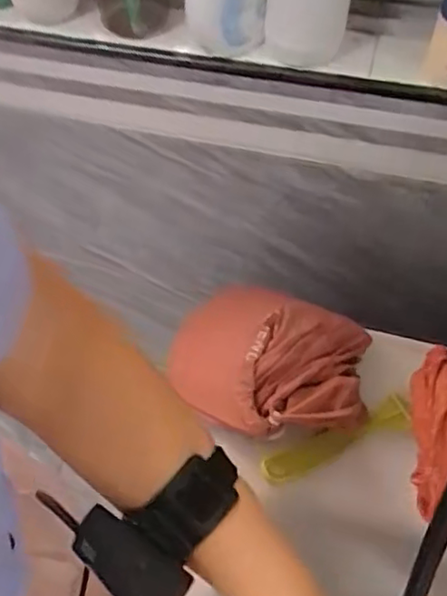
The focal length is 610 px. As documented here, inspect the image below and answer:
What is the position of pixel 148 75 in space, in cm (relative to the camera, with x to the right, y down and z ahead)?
(-8.0, -23.2, 64.2)

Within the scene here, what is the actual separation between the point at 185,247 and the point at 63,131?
0.791ft

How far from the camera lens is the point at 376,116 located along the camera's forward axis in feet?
2.086

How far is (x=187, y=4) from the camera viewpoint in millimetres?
643

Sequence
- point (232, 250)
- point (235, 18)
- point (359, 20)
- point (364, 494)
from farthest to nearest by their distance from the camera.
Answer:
1. point (232, 250)
2. point (359, 20)
3. point (235, 18)
4. point (364, 494)

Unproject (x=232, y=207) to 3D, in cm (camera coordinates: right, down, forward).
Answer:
(1.1, -11.7, 80.4)

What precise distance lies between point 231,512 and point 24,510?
0.506ft

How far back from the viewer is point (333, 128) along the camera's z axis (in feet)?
2.170

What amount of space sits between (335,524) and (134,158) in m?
0.478

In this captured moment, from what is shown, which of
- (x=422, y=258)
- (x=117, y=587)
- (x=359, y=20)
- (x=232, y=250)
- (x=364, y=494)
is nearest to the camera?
(x=117, y=587)

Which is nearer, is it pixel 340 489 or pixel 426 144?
pixel 340 489

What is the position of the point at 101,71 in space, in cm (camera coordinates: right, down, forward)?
(-13.0, -24.0, 64.5)

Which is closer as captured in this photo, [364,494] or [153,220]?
[364,494]

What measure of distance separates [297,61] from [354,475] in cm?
39.4

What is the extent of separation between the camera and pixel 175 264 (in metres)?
0.930

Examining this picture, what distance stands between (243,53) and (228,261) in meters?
0.343

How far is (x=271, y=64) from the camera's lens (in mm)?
613

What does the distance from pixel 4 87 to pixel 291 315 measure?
445 mm

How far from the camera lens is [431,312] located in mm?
866

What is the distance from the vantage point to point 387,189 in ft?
2.356

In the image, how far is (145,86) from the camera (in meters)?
0.655

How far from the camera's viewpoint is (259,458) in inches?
21.05

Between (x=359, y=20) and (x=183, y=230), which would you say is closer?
(x=359, y=20)
